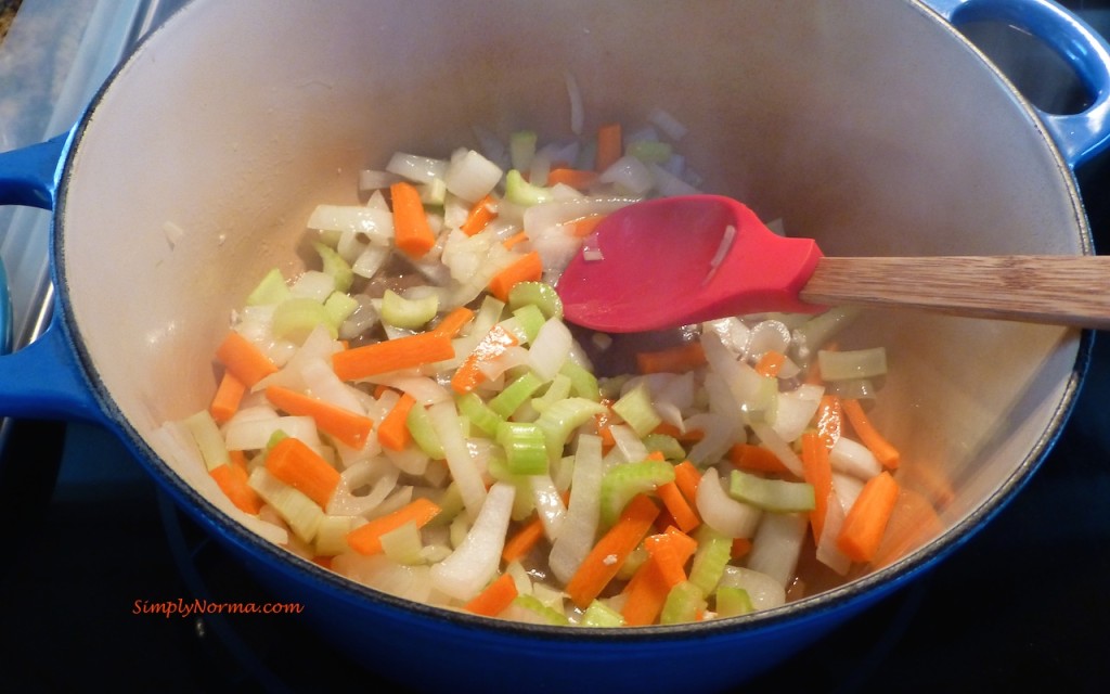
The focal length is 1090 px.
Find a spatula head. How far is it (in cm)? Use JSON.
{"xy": [684, 267], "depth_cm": 37.3}
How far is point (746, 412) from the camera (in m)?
0.360
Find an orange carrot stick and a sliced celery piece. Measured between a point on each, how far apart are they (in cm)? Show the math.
Orange carrot stick: at (391, 356), depth ~ 35.6 cm
Sliced celery piece: at (772, 493), depth ~ 33.4 cm
Offset across the image ~ 12.6 cm
Depth offset = 35.6 - 33.4 = 2.2 cm
Total distance = sqrt(offset across the image**2 + depth offset**2) = sqrt(12.6**2 + 2.2**2) = 12.8 cm
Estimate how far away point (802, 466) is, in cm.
35.1
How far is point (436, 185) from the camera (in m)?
0.417
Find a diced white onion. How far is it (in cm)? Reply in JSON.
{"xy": [580, 510], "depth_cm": 33.2}
